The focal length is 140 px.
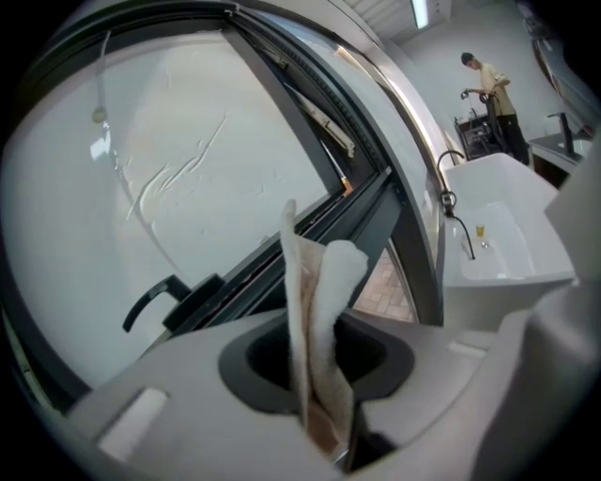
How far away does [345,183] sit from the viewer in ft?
1.092

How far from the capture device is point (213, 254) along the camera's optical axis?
0.591 ft

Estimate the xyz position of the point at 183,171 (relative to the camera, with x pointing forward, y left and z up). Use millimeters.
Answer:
(159, 178, 98)

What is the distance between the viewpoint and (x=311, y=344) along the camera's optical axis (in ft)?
0.286

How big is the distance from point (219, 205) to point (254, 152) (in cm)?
12.1

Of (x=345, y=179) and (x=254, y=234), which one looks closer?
(x=254, y=234)

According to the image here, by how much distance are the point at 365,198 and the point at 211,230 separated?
22.1cm

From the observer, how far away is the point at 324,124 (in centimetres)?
26.8

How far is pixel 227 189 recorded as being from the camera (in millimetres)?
201

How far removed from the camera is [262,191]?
23.8 cm

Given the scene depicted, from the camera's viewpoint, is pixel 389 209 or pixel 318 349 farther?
pixel 389 209

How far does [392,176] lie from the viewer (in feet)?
0.873

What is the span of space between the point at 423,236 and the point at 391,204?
0.604 ft

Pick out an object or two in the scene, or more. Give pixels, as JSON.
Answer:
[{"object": "pale shirt", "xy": [490, 83]}]

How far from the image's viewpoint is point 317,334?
3.45 inches

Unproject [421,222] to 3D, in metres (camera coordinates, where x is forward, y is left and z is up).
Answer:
(0.300, -0.295, 0.041)

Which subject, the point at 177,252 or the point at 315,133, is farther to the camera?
the point at 315,133

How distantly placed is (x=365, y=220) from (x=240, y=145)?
245mm
